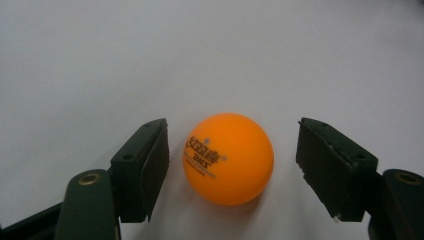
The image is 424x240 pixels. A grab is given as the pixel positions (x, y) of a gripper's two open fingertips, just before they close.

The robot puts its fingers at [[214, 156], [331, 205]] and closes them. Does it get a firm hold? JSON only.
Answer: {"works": false, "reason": "finger_hits_object"}

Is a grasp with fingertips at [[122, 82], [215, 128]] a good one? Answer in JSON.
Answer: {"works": false, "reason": "finger_hits_object"}

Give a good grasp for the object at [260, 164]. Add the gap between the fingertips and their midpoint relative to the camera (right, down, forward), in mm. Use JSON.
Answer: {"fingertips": [[167, 141], [278, 202]], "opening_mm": 61, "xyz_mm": [5, 25, 106]}

